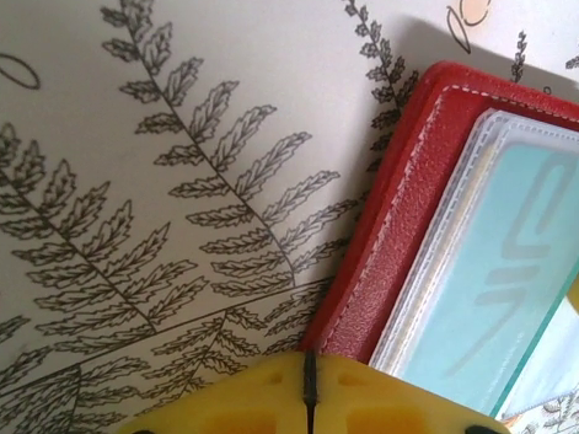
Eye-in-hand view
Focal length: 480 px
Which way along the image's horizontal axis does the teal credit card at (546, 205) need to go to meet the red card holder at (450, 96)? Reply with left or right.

Left

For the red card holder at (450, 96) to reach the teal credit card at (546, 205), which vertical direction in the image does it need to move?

Down

